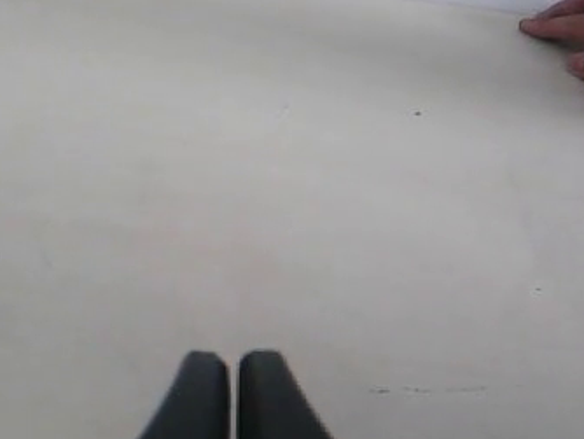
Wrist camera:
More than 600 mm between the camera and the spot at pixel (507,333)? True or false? false
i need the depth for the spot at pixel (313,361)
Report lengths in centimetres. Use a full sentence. Relative to the camera, the spot at pixel (313,361) sits at a depth of 34.8 cm.
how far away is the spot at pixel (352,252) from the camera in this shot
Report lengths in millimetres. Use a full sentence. The depth of the spot at pixel (352,252) is 405 mm.
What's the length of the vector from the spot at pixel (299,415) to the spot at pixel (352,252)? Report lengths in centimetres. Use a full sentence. Measured in 3D, the distance from the spot at pixel (299,415) to the spot at pixel (352,252) is 30.8 cm.
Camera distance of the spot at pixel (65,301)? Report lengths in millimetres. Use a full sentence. The distance between the lens and the spot at pixel (65,301) is 353 mm.
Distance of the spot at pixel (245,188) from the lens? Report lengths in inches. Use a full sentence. From the viewpoint of this photo, the spot at pixel (245,188) is 17.0 in away.
